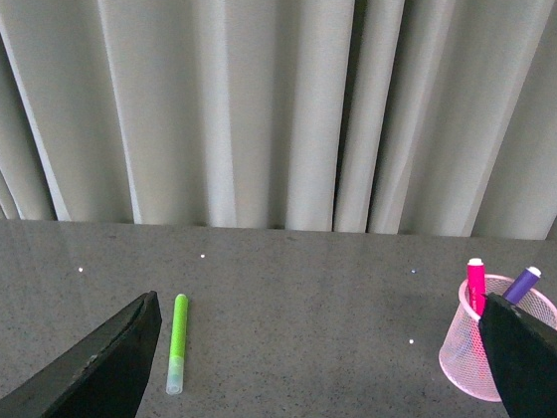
camera depth of the spot at pixel 351,405	38.1 cm
more distant: the spot at pixel 302,272 or the spot at pixel 53,347	the spot at pixel 302,272
the spot at pixel 140,14 depth value	50.5 cm
direct distance the spot at pixel 351,405–the spot at pixel 302,272	21.4 cm
